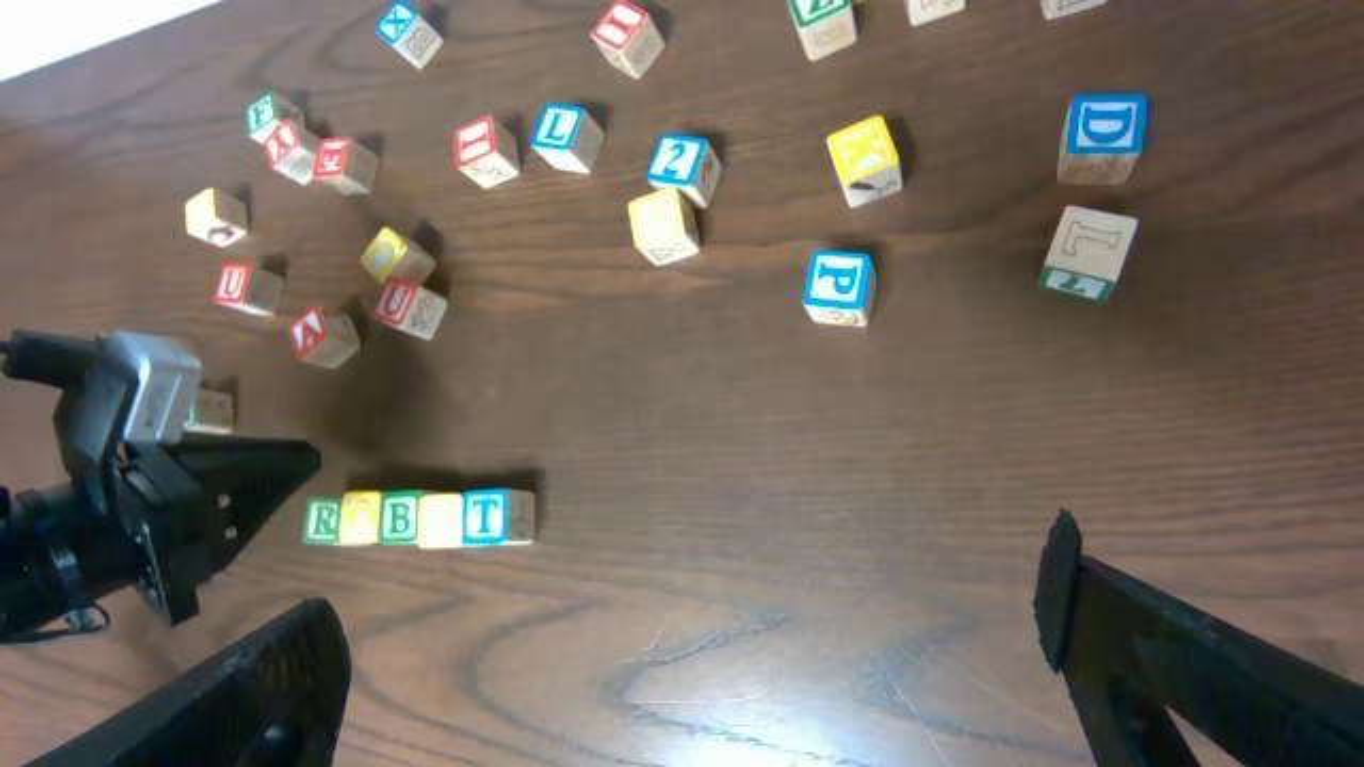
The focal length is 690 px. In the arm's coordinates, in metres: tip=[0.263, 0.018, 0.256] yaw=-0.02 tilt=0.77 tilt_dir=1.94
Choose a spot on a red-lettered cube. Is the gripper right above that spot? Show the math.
Red-lettered cube: pixel (484, 145)
Spot straight below the gripper: (864, 594)
Gap right in the image ≈ -0.216 m
Gap up in the image ≈ 0.273 m
Image right, in the arm's axes = (cos(yaw), sin(yaw)) = (cos(-0.02), sin(-0.02)) = (1.000, -0.020)
Image up, in the arm's axes = (-sin(yaw), cos(yaw)) = (0.020, 1.000)
Move = gap right * image right + gap up * image up = -0.216 * (1.000, -0.020) + 0.273 * (0.020, 1.000) = (-0.211, 0.277) m
Goal = tip + move = (0.263, 0.018) + (-0.211, 0.277) = (0.052, 0.295) m
Length of the move = sqrt((-0.211)^2 + 0.277^2) = 0.348 m
Lined up (within 0.02 m)? 0.348 >= 0.02, so no
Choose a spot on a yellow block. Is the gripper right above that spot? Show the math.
Yellow block: pixel (859, 145)
Spot straight below the gripper: (864, 594)
Gap right in the image ≈ 0.016 m
Gap up in the image ≈ 0.220 m
Image right, in the arm's axes = (cos(yaw), sin(yaw)) = (cos(-0.02), sin(-0.02)) = (1.000, -0.020)
Image up, in the arm's axes = (-sin(yaw), cos(yaw)) = (0.020, 1.000)
Move = gap right * image right + gap up * image up = 0.016 * (1.000, -0.020) + 0.220 * (0.020, 1.000) = (0.020, 0.220) m
Goal = tip + move = (0.263, 0.018) + (0.020, 0.220) = (0.283, 0.238) m
Length of the move = sqrt(0.020^2 + 0.220^2) = 0.221 m
Lined up (within 0.02 m)? 0.221 >= 0.02, so no
